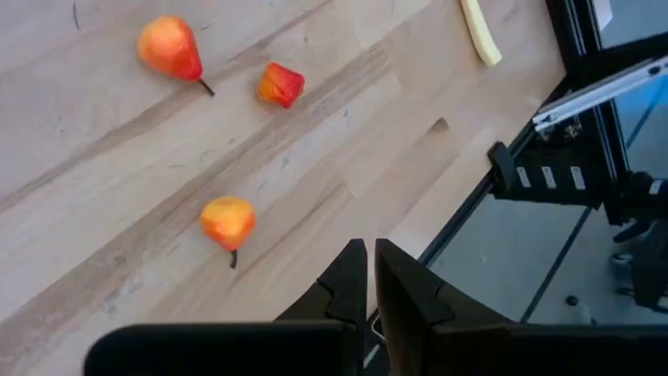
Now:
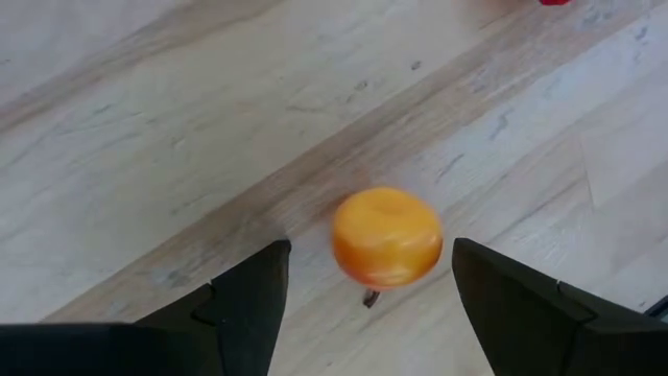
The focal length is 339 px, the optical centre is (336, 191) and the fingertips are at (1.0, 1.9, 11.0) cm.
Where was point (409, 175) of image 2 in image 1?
[241, 192]
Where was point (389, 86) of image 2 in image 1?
[220, 151]
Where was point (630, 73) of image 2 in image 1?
[348, 130]
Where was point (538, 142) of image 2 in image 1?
[309, 168]
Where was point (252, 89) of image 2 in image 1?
[149, 160]
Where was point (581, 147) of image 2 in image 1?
[336, 167]
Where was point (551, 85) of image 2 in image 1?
[307, 141]
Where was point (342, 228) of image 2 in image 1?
[205, 216]
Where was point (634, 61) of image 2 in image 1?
[347, 125]
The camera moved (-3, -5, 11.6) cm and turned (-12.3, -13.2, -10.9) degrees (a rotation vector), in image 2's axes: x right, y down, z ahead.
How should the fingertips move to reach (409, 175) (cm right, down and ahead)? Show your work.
Match in image 1: (241, 192)
Lens distortion: small
With the camera's turn undone = (241, 192) rotated by (12.3, 13.2, 10.9) degrees = (328, 109)
Shift in x = 328 - 409 = -81 px
Pixels from centre = 328 - 336 = -8 px
Depth = (focal length · move right - pixels from centre · move ahead) / shift = (339 · (-3) - (-8) · 11.6) / (-81) = (-1017 - (-92.8)) / (-81) = -924.2 / (-81) = 11.4 cm
Right of the camera = (x - centre x) · depth / focal length = (409 - 336) · 11.4 / 339 = 2.5 cm
Down from the camera = (y - centre y) · depth / focal length = (175 - 191) · 11.4 / 339 = -0.5 cm
From the fingertips = (right, down, depth) - fingertips = (2.5, -0.5, 11.4) - (1.0, 1.9, 11.0) = (1.5, -2.4, 0.4) cm
Would closing now pinch that exact spot? no
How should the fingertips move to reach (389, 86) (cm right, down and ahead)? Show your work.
Match in image 1: (220, 151)
Lens distortion: small
With the camera's turn undone = (220, 151) rotated by (12.3, 13.2, 10.9) degrees = (315, 64)
Shift in x = 315 - 389 = -74 px
Pixels from centre = 315 - 336 = -21 px
Depth = (focal length · move right - pixels from centre · move ahead) / shift = (339 · (-3) - (-21) · 11.6) / (-74) = (-1017 - (-243.6)) / (-74) = -773.4 / (-74) = 10.5 cm
Right of the camera = (x - centre x) · depth / focal length = (389 - 336) · 10.5 / 339 = 1.6 cm
Down from the camera = (y - centre y) · depth / focal length = (86 - 191) · 10.5 / 339 = -3.3 cm
From the fingertips = (right, down, depth) - fingertips = (1.6, -3.3, 10.5) - (1.0, 1.9, 11.0) = (0.6, -5.2, -0.5) cm
Would closing now pinch that exact spot? no
